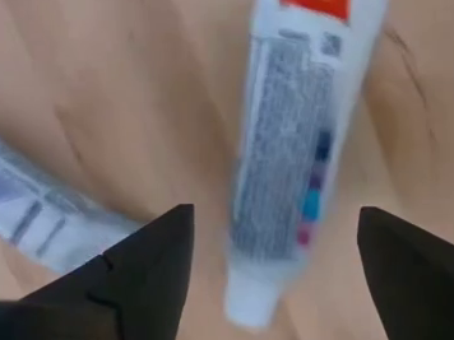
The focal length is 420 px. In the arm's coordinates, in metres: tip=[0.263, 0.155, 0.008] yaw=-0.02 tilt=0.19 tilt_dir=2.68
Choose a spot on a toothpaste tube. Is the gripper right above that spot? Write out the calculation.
Toothpaste tube: pixel (287, 129)
Spot straight below the gripper: (286, 220)
Gap right in the picture ≈ 0.000 m
Gap up in the picture ≈ 0.024 m
Picture right, in the arm's axes = (cos(yaw), sin(yaw)) = (cos(-0.02), sin(-0.02)) = (1.000, -0.020)
Picture up, in the arm's axes = (-sin(yaw), cos(yaw)) = (0.020, 1.000)
Move = gap right × picture right + gap up × picture up = 0.000 × (1.000, -0.020) + 0.024 × (0.020, 1.000) = (0.000, 0.024) m
Target = tip + move = (0.263, 0.155) + (0.000, 0.024) = (0.263, 0.179) m
Length of the move = √(0.000² + 0.024²) = 0.024 m
Lined up (within 0.02 m)? 0.024 ≥ 0.02, so no
